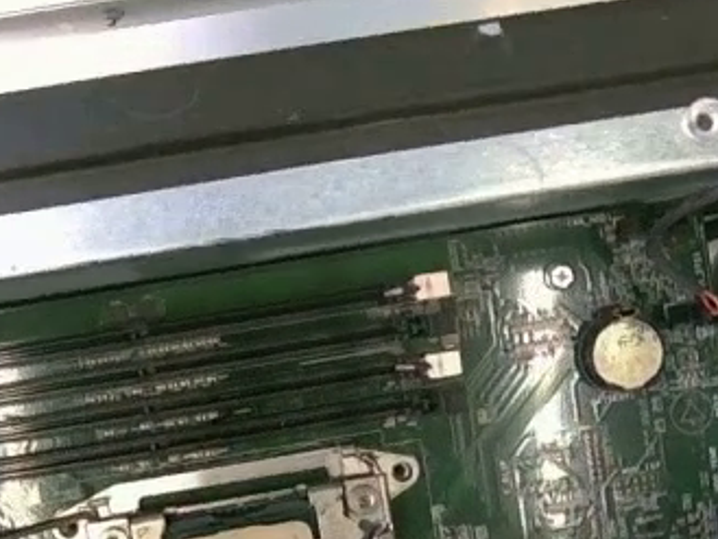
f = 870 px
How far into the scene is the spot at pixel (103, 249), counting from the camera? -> approx. 0.090 meters
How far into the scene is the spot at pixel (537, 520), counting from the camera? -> approx. 0.249 meters
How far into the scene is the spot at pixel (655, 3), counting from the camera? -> approx. 0.099 meters
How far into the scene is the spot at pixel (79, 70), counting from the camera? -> approx. 0.265 meters
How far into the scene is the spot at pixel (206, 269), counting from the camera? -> approx. 0.237 meters
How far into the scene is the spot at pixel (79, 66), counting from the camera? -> approx. 0.265 meters
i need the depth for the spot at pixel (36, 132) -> approx. 0.088 meters
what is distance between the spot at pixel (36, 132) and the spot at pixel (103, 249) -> approx. 0.014 meters
